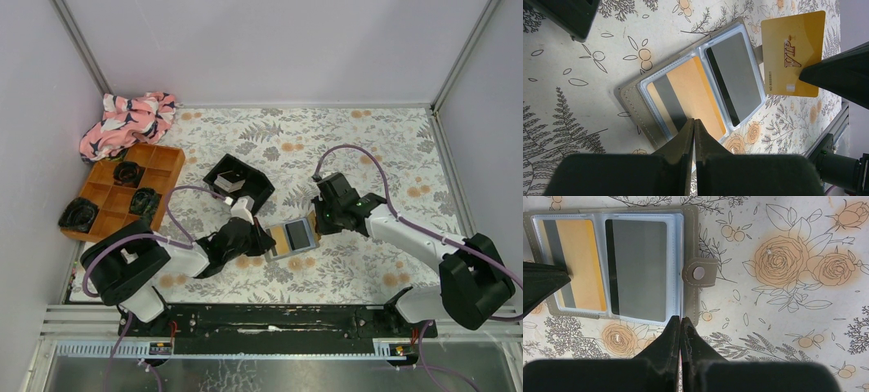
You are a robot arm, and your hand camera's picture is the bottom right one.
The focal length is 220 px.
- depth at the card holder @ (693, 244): 183 mm
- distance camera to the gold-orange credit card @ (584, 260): 193 mm
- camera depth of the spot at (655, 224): 169 mm
